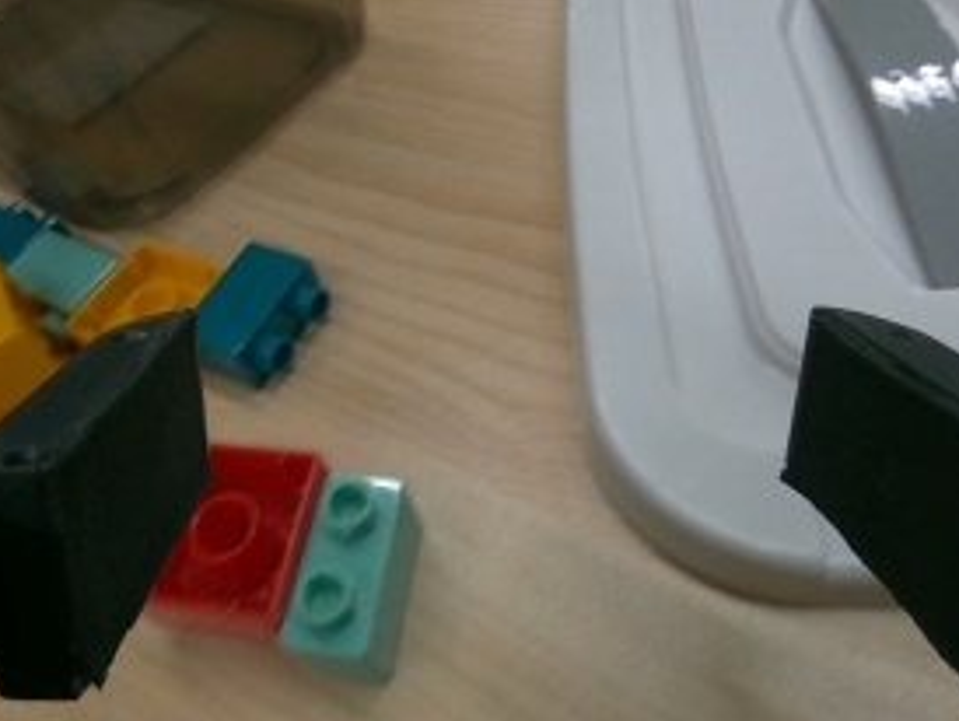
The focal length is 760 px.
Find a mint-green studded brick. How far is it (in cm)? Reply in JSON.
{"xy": [57, 267], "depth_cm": 20.1}
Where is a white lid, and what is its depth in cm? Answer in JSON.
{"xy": [740, 225], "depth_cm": 17.6}
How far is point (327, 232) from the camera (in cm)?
21.3
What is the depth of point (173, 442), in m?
0.085
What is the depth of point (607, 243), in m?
0.178
